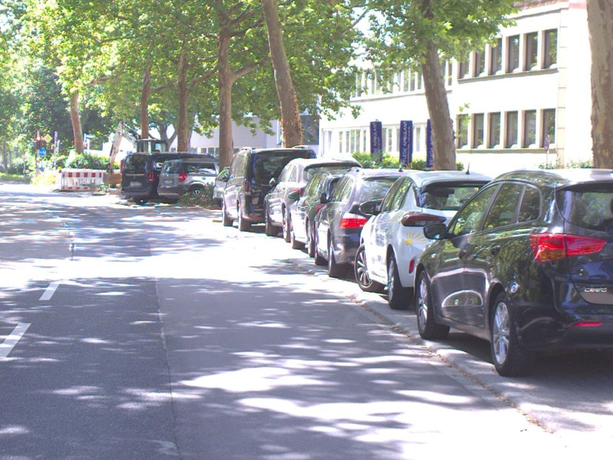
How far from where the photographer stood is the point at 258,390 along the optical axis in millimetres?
11417

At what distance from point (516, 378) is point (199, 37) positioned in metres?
57.8

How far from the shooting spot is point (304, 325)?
16.2m

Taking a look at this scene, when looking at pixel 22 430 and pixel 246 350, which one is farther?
pixel 246 350

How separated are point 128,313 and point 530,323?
21.5 ft

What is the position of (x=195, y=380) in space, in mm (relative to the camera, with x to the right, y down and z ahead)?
(-773, 1043, 11988)

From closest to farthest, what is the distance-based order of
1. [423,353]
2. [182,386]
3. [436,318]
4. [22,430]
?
[22,430] < [182,386] < [423,353] < [436,318]

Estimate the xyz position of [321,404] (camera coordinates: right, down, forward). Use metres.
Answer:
(0.09, 1.07, 10.68)

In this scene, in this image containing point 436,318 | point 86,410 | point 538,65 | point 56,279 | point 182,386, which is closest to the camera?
point 86,410

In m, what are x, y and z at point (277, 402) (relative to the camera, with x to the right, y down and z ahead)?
(-0.18, 1.07, 10.83)

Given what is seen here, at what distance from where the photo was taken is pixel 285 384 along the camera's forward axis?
1195cm

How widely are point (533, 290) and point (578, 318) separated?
17.6 inches

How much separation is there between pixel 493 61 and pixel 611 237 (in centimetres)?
5812

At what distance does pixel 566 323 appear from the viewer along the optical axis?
11.6 metres

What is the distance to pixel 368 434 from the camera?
31.5 ft

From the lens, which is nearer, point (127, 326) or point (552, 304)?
point (552, 304)

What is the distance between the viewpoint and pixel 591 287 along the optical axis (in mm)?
11591

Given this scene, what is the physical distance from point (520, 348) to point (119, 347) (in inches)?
142

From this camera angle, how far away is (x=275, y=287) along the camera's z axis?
2118 cm

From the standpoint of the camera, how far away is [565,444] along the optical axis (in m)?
9.32

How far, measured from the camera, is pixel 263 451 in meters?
9.12

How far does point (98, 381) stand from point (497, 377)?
109 inches
